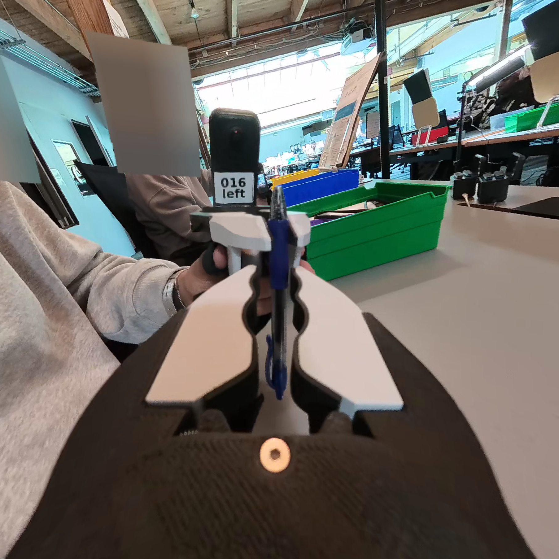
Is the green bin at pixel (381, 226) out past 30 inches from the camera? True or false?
false
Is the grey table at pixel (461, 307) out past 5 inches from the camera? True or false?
true
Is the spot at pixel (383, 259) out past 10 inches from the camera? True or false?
true
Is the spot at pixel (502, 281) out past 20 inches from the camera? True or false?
false
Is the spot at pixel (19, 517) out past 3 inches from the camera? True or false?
true
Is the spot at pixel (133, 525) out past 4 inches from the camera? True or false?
false
